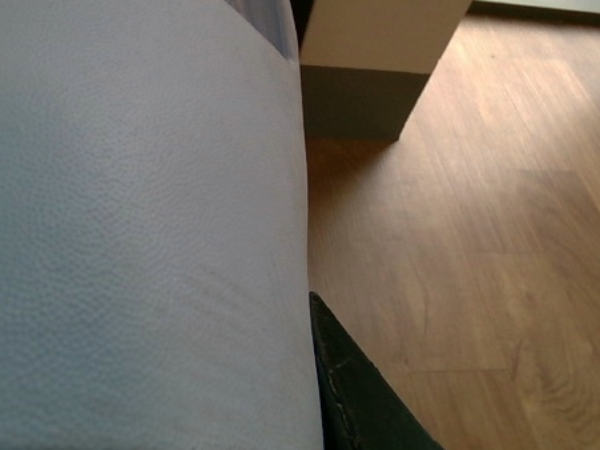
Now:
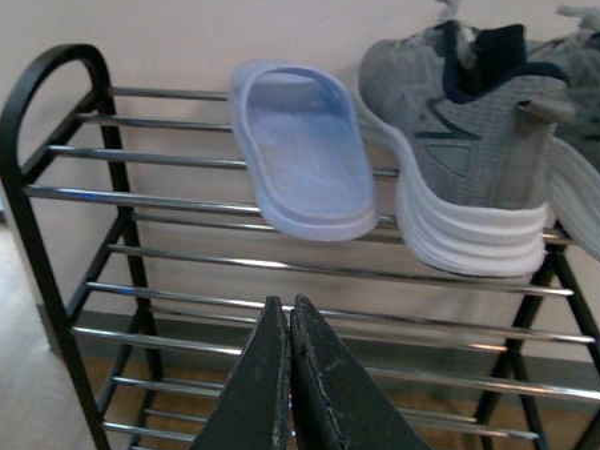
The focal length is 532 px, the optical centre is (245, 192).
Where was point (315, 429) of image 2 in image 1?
on the gripper
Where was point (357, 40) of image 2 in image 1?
out of view
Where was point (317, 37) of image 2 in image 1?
out of view
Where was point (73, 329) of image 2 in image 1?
out of view
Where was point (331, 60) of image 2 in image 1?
out of view
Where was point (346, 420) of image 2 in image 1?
on the gripper
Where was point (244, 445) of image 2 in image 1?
on the gripper
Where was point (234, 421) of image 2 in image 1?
on the gripper
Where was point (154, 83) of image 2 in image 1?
out of view
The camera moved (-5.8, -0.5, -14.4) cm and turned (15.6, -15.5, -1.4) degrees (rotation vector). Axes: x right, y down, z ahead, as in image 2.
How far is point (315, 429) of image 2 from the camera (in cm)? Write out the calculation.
Match in image 1: it moves with the camera, so can't triangulate
Depth by eye ≈ 7.6 cm
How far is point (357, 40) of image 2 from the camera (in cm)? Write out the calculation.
Match in image 1: out of view, so can't triangulate
Depth by eye ≈ 47.4 cm
